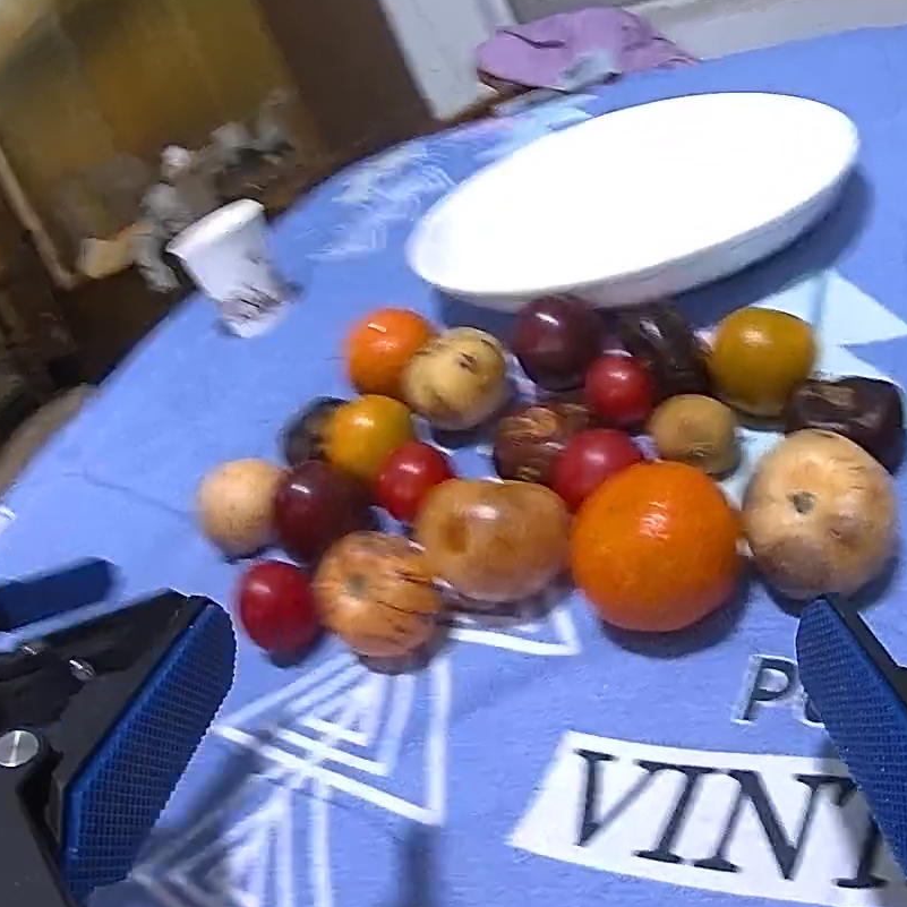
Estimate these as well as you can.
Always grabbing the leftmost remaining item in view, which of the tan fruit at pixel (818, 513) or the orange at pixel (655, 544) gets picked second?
the tan fruit

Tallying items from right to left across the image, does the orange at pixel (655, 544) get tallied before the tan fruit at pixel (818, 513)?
no

